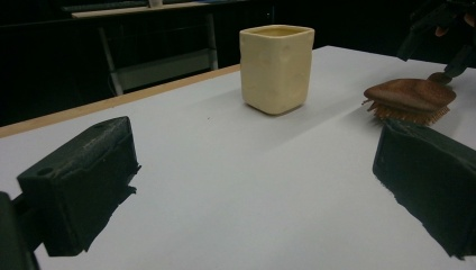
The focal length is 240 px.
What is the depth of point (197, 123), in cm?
34.7
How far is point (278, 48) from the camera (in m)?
0.295
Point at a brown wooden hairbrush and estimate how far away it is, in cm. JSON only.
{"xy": [410, 99], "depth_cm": 29.9}
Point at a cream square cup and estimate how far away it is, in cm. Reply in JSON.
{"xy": [275, 44], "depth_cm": 29.4}
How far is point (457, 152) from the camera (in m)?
0.062
